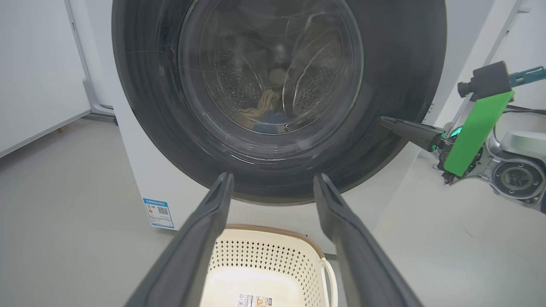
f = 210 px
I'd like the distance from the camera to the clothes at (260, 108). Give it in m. Around 0.419 metres.
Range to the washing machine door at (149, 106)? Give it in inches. Estimated at 13.9 inches.
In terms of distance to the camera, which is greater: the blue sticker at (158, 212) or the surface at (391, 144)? My answer is the blue sticker at (158, 212).
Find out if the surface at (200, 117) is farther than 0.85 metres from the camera no
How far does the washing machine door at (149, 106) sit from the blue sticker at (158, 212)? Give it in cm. 33.5 centimetres
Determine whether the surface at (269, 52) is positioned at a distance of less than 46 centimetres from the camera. yes
